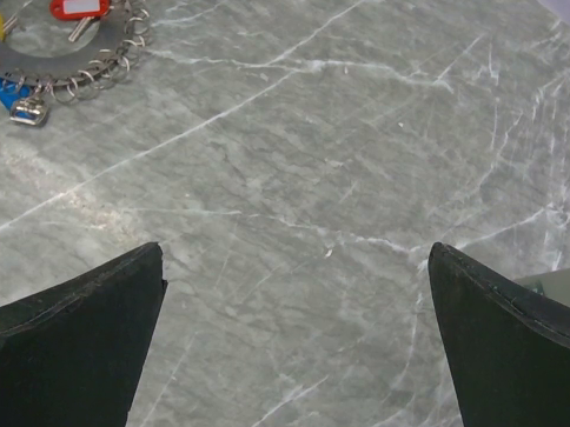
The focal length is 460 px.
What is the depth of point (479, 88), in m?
0.501
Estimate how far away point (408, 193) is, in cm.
43.8
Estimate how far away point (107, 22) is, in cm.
40.8
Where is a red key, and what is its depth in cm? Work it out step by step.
Position in the image: (92, 5)
Edge pixels: (50, 9), (109, 2)
Size in pixels = √((109 − 50)² + (9 − 2)²) = 59 px
Real size ≈ 5.0 cm
Distance = focal length × real size / size in pixels = 460 × 5.0 / 59 = 39.0 cm
